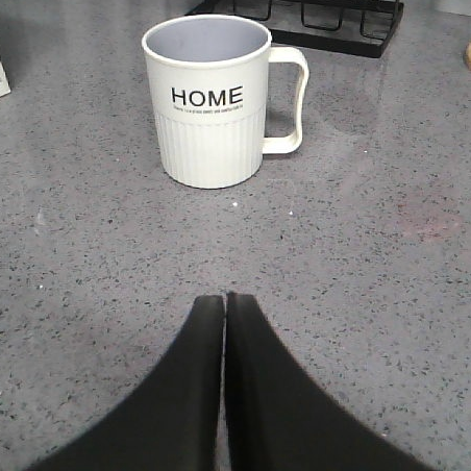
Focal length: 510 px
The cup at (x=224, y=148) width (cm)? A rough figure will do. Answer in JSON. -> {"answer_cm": 10}
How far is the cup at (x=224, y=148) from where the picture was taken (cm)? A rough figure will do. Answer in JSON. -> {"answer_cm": 34}
